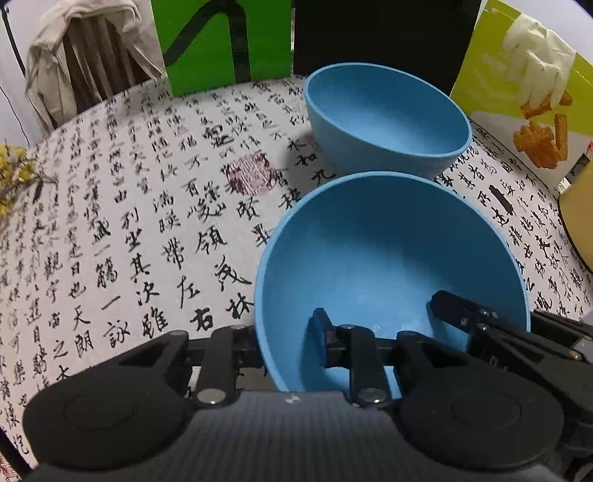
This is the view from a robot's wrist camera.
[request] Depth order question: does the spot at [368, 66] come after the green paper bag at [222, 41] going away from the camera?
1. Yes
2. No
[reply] 2. No
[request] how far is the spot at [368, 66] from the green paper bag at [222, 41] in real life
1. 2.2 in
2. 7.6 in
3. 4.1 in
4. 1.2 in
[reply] 2. 7.6 in
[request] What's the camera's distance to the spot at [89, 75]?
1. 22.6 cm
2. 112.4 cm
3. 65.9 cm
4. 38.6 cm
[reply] 3. 65.9 cm
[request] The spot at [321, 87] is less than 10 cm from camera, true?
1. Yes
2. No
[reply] 2. No
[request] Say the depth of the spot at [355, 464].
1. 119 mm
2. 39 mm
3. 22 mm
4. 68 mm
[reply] 2. 39 mm
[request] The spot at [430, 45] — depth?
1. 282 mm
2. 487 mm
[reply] 1. 282 mm
